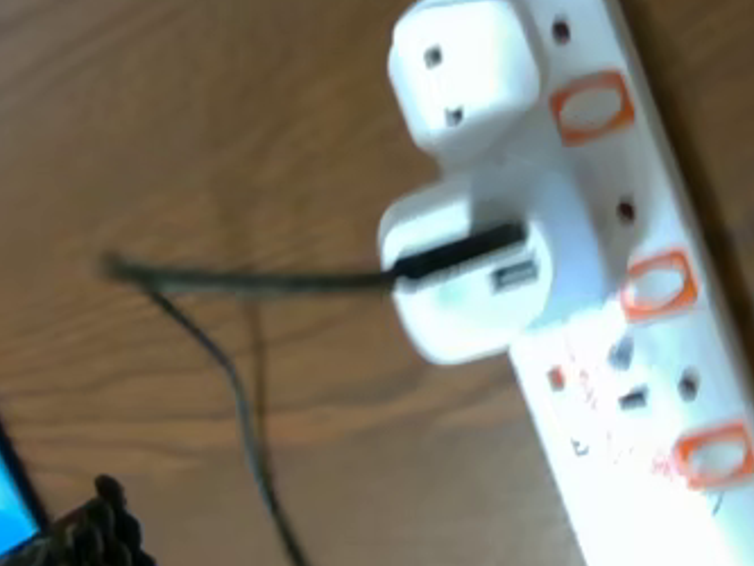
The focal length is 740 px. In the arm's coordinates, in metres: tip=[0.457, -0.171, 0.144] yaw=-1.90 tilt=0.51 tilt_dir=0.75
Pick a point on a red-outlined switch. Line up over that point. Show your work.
Red-outlined switch: pixel (664, 284)
Where the gripper would land: (688, 302)
Error right in the image: about -0.007 m
Error up in the image: about 0.005 m
Image right, in the arm's axes = (cos(yaw), sin(yaw)) = (cos(-1.90), sin(-1.90)) = (-0.323, -0.946)
Image up, in the arm's axes = (-sin(yaw), cos(yaw)) = (0.946, -0.323)
Move = error right * image right + error up * image up = -0.007 * (-0.323, -0.946) + 0.005 * (0.946, -0.323) = (0.007, 0.005) m
Target = tip + move = (0.457, -0.171) + (0.007, 0.005) = (0.464, -0.166) m
Distance to move = sqrt(0.007^2 + 0.005^2) = 0.009 m
Already lined up (within 0.02 m)? 0.009 < 0.02, so yes
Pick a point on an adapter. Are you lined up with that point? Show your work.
Adapter: pixel (469, 284)
Where the gripper would land: (688, 302)
Error right in the image: about -0.052 m
Error up in the image: about 0.008 m
Image right, in the arm's axes = (cos(yaw), sin(yaw)) = (cos(-1.90), sin(-1.90)) = (-0.323, -0.946)
Image up, in the arm's axes = (-sin(yaw), cos(yaw)) = (0.946, -0.323)
Move = error right * image right + error up * image up = -0.052 * (-0.323, -0.946) + 0.008 * (0.946, -0.323) = (0.024, 0.047) m
Target = tip + move = (0.457, -0.171) + (0.024, 0.047) = (0.481, -0.124) m
Distance to move = sqrt(0.024^2 + 0.047^2) = 0.053 m
Lined up (within 0.02 m)? 0.053 >= 0.02, so no
